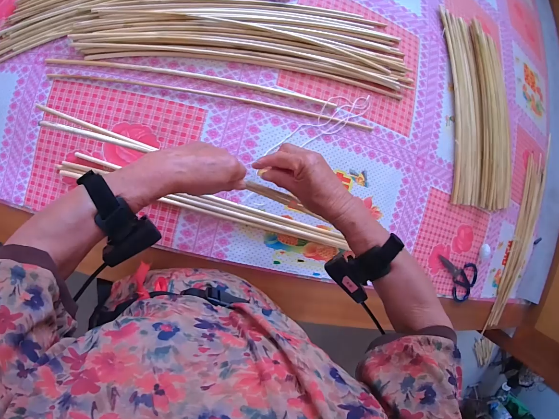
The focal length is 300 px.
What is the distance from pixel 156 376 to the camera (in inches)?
6.42

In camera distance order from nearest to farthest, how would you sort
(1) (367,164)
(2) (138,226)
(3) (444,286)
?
1. (2) (138,226)
2. (1) (367,164)
3. (3) (444,286)

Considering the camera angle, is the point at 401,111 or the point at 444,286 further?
the point at 444,286

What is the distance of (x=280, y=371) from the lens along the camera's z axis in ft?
0.696

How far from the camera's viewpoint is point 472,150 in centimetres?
60.6

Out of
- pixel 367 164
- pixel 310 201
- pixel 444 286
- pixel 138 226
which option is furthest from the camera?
pixel 444 286

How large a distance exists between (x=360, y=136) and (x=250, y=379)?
0.452 meters

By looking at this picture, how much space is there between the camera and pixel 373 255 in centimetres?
34.8

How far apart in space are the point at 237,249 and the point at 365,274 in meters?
0.224

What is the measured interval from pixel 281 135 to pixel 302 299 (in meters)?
0.303

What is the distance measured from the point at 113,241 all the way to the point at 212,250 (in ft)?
0.692

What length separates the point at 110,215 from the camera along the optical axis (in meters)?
0.250

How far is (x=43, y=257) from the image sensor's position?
0.203 m

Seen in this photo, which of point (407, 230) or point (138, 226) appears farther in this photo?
point (407, 230)

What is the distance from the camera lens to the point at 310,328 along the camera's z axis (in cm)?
179.7

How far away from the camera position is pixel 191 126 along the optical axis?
0.446 meters

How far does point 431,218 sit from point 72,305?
26.40 inches

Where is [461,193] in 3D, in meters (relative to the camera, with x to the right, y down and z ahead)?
(0.438, -0.036, 0.609)

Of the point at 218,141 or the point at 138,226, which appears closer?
the point at 138,226

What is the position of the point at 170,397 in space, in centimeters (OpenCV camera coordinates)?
(-6.5, 12.2, 15.3)

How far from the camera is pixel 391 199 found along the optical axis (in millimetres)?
560

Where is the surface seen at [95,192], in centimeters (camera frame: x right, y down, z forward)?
(-17.7, -1.7, 24.7)

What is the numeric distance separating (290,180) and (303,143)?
0.148 meters
